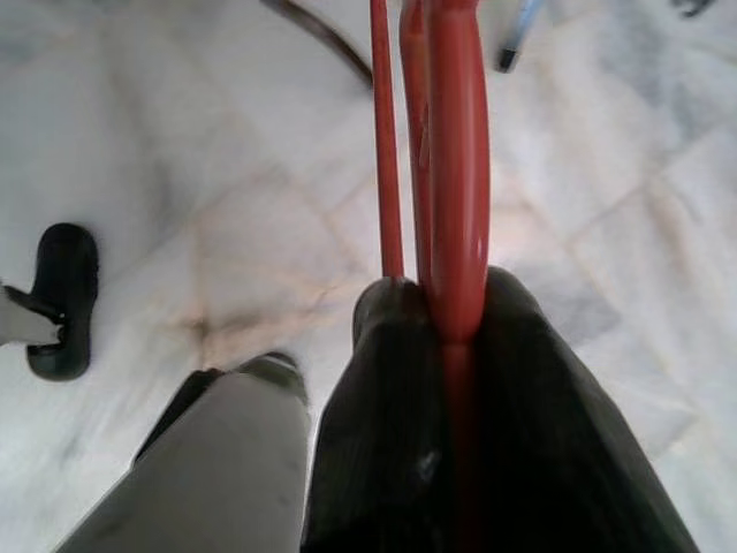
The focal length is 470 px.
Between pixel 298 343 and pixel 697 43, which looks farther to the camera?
pixel 697 43

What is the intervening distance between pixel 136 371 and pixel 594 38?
0.846 m

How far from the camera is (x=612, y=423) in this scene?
0.193ft

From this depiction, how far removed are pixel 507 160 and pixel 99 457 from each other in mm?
680

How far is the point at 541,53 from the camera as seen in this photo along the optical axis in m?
0.717

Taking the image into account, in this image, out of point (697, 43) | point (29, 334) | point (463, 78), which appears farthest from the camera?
point (697, 43)

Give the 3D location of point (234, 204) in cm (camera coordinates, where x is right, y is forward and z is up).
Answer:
(-18.1, 62.3, 9.3)

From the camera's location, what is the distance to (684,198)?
737mm

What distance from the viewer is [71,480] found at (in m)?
0.572

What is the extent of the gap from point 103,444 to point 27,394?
0.110 meters

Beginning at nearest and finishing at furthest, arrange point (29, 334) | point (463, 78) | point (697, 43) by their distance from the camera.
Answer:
point (463, 78) → point (29, 334) → point (697, 43)

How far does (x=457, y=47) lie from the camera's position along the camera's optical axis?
6.6 centimetres

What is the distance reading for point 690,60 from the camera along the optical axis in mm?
789

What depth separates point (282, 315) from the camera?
2.038 ft

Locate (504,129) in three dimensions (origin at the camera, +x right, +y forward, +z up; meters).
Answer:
(0.202, 0.692, 0.215)

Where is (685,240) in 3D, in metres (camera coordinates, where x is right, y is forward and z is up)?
(0.499, 0.729, 0.053)

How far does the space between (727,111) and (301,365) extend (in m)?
0.818

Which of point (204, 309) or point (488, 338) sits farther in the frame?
point (204, 309)

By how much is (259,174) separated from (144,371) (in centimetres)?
29.6

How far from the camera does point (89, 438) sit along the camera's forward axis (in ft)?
1.894

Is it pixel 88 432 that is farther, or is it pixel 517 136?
pixel 517 136

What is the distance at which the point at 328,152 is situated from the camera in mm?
647

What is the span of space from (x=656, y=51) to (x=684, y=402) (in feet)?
1.884
